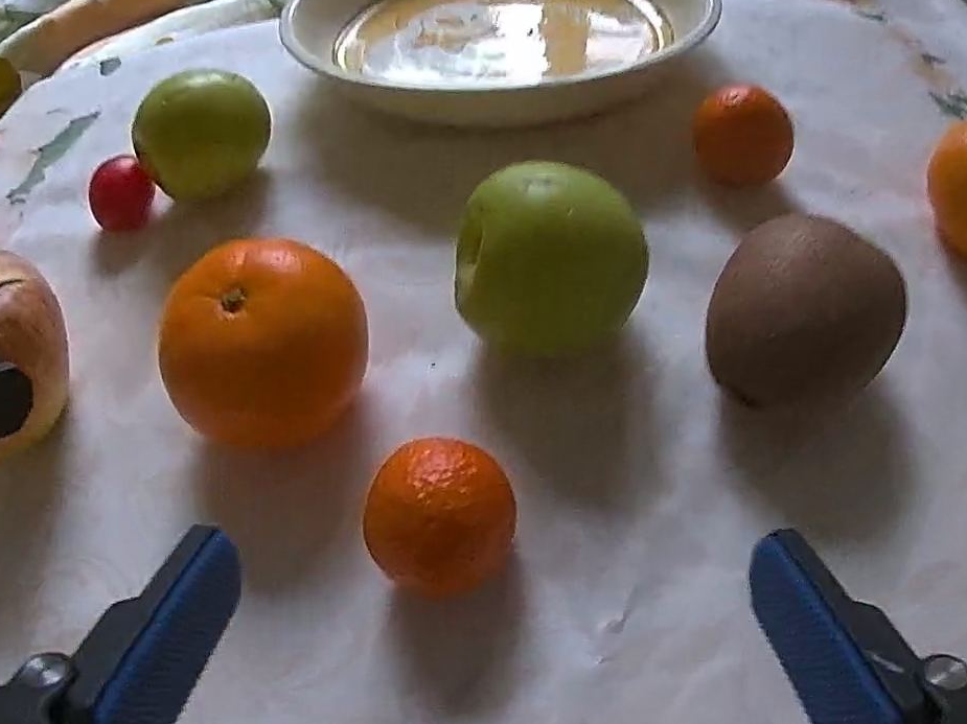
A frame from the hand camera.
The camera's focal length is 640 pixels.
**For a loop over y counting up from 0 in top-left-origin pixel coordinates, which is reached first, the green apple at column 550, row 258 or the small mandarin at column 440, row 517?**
the green apple

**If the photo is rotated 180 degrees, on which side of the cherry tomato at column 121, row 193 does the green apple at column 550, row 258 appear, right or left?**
left

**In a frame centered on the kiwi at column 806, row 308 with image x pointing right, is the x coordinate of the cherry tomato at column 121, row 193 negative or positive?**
negative

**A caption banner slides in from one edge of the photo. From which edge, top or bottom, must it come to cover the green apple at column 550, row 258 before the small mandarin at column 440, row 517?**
top

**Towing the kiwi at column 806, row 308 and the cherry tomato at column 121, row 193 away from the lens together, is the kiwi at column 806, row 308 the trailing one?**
yes

